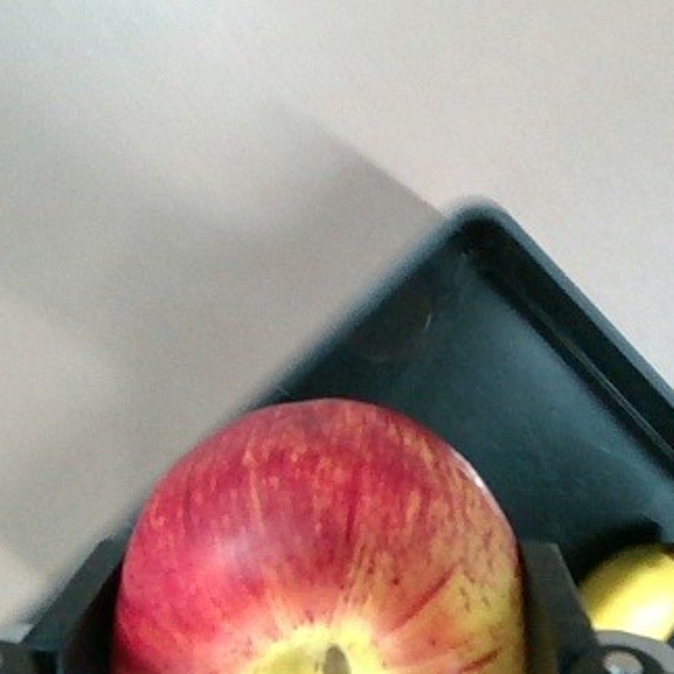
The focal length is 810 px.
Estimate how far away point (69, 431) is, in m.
0.377
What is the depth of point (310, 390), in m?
0.371
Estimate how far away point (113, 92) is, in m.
0.359
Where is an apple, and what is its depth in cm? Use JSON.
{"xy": [317, 595], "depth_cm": 12.1}
